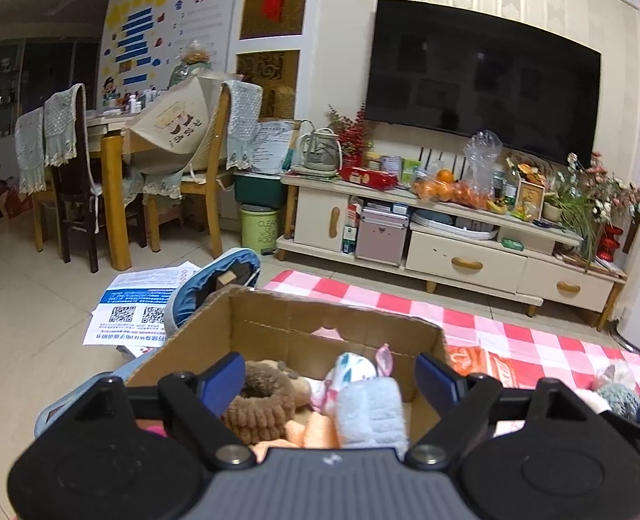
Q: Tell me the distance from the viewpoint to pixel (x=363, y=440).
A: 0.180 metres
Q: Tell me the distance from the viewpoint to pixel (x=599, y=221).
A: 1.077 metres
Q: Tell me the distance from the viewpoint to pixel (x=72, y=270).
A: 1.315 metres
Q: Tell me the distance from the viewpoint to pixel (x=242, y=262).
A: 0.583 metres
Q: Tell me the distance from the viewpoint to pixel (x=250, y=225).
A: 1.580 metres
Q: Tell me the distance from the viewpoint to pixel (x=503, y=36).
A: 1.071 metres
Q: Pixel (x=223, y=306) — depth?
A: 0.293 metres
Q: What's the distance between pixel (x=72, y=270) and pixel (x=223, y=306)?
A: 1.538 metres
